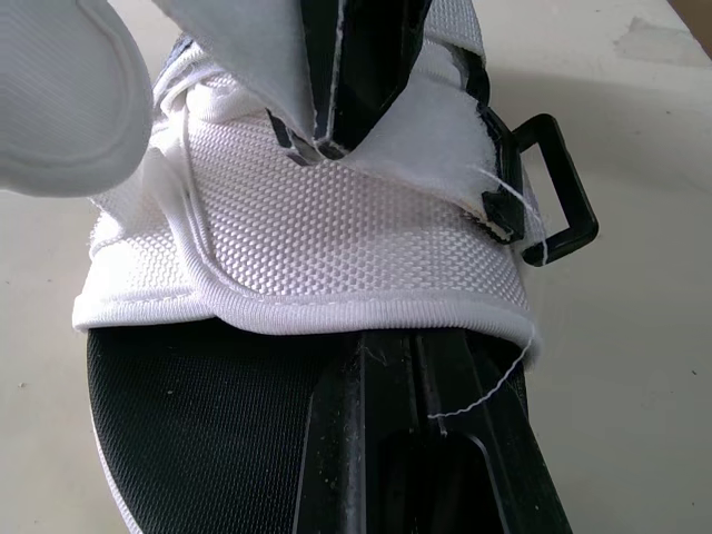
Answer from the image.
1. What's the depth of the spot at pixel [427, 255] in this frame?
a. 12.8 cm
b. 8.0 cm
b
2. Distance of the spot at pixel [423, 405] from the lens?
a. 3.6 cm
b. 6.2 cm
b
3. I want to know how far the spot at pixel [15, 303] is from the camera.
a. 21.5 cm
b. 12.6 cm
b
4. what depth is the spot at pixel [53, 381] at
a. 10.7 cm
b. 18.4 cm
a
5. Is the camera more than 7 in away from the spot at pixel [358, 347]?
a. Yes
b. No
b
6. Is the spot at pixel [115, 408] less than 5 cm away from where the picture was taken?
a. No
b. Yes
a
